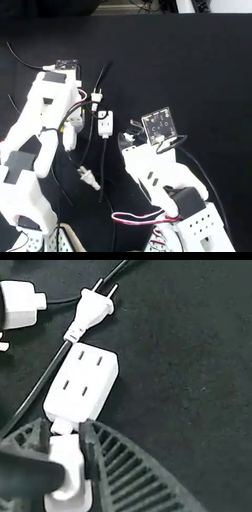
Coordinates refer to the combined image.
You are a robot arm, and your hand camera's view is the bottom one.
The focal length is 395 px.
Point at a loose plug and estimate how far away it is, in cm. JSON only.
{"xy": [91, 308], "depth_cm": 26.5}
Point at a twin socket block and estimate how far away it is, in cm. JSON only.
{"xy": [83, 380], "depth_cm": 22.8}
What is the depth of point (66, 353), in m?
0.262
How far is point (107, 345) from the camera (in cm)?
26.2
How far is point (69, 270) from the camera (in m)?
0.300
